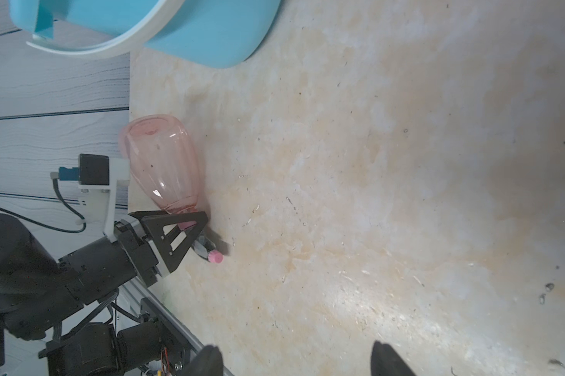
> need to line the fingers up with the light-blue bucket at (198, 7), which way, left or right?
left
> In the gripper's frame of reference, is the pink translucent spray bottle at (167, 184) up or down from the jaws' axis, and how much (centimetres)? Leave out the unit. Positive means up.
-3.6
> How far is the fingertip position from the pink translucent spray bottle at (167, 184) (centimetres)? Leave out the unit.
28.0
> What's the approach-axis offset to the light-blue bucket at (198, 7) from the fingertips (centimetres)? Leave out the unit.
17.3
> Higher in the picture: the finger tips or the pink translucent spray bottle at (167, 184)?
the pink translucent spray bottle at (167, 184)
